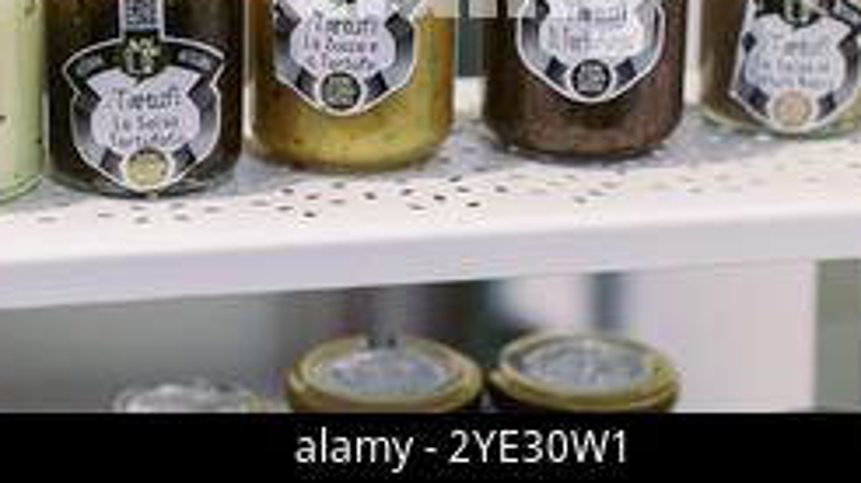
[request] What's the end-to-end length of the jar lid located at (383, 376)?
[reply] Roughly 0.06 m.
